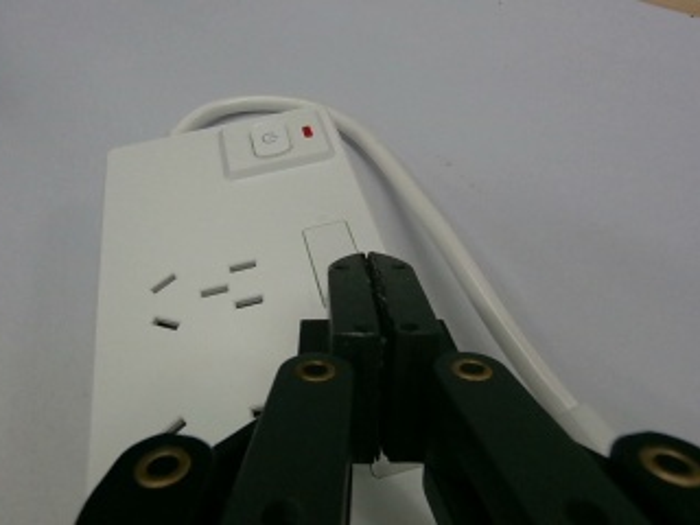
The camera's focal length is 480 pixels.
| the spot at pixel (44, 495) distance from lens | 12.1 centimetres. |
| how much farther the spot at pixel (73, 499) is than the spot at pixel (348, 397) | 5.5 centimetres. |
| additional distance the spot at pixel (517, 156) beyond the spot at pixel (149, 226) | 4.9 centimetres. |
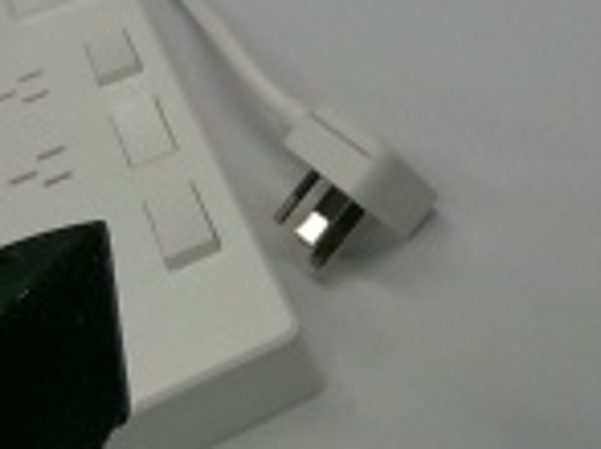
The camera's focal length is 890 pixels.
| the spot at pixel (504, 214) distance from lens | 24.6 centimetres. |
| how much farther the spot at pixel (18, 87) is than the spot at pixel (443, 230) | 5.0 centimetres. |
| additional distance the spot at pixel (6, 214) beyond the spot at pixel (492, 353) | 4.0 centimetres. |
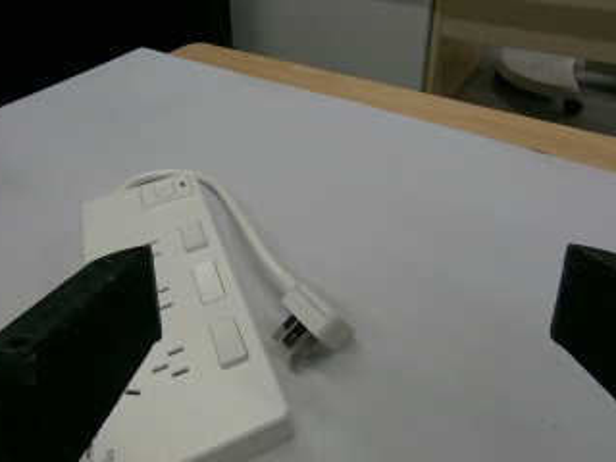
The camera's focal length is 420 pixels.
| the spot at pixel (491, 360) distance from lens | 22.3 centimetres. |
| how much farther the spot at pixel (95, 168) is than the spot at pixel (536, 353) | 16.1 centimetres. |
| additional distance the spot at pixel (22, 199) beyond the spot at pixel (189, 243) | 9.1 centimetres. |
